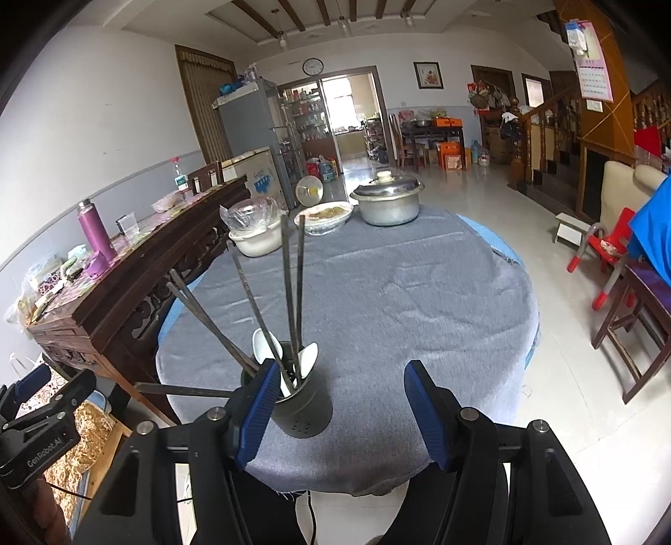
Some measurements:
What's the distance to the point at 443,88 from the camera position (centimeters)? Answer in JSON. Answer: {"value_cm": 329}
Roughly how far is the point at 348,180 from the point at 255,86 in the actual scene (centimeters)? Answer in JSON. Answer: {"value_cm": 220}
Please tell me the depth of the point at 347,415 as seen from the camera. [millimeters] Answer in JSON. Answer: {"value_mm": 300}
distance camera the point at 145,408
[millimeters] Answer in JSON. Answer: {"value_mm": 1087}
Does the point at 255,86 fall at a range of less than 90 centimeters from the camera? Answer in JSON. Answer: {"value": false}
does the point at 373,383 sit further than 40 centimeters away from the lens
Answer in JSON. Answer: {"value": false}
